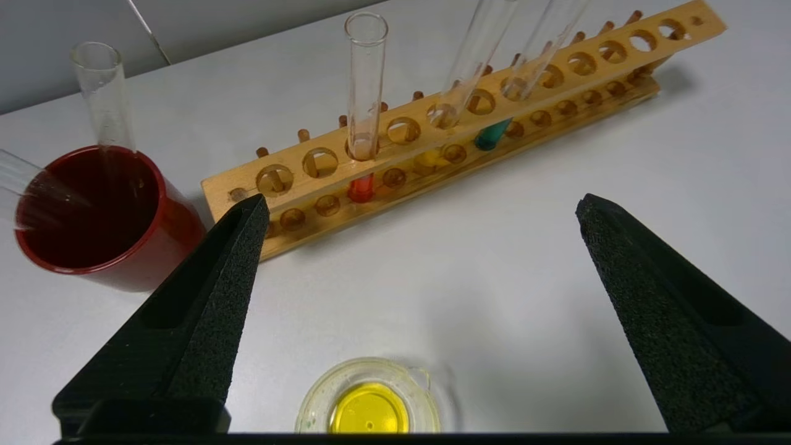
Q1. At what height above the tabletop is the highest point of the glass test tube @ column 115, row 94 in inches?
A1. Roughly 6.5 inches.

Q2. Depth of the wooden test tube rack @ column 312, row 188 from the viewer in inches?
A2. Roughly 9.6 inches.

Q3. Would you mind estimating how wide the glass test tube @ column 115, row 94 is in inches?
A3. Roughly 0.7 inches.

